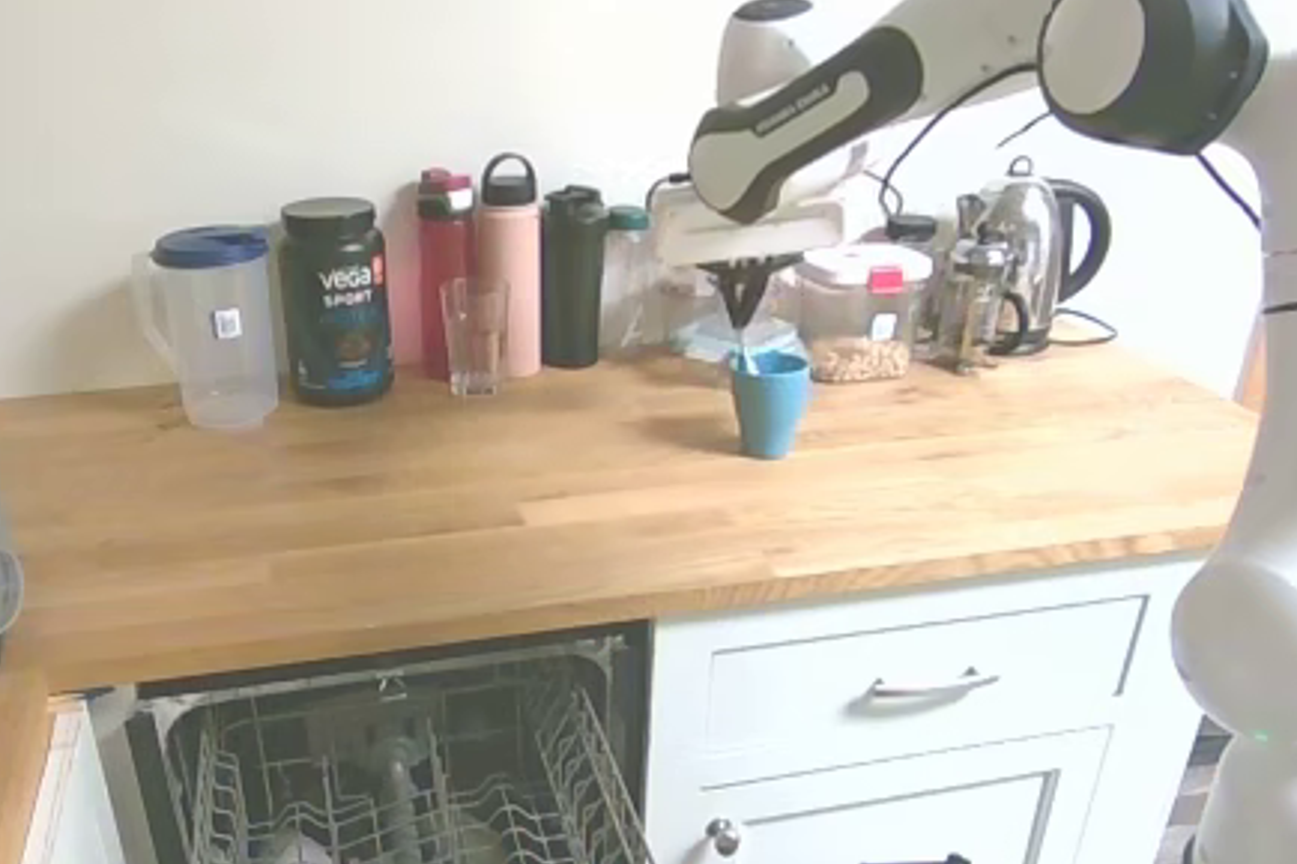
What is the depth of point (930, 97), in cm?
81.7
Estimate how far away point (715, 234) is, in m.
1.17
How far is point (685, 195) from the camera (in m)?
1.14
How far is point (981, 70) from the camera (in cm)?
79.1
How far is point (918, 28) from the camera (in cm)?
80.0
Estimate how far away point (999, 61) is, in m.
0.78
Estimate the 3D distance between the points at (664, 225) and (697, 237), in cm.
3.8
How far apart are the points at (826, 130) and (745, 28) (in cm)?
19.0
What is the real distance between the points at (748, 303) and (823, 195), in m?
0.14
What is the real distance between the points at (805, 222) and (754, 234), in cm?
5.0
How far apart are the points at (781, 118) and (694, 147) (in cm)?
10.2
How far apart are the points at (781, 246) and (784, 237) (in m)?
0.01
